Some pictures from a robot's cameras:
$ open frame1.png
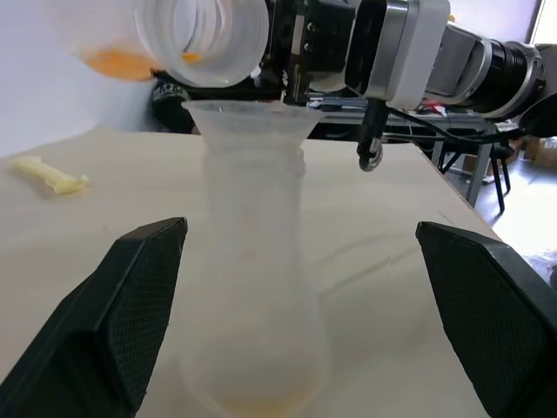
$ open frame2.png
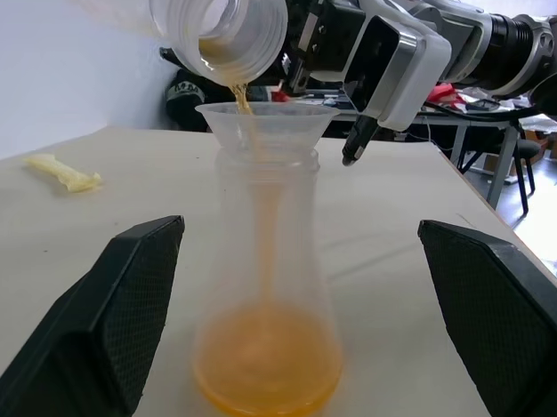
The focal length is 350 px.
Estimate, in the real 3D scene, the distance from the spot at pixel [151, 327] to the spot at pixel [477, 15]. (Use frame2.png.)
29.3 cm

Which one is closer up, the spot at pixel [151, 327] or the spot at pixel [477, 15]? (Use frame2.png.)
The spot at pixel [151, 327]

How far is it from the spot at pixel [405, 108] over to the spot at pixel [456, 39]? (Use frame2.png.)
12.9 cm

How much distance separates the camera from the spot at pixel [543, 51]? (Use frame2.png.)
26.5 cm

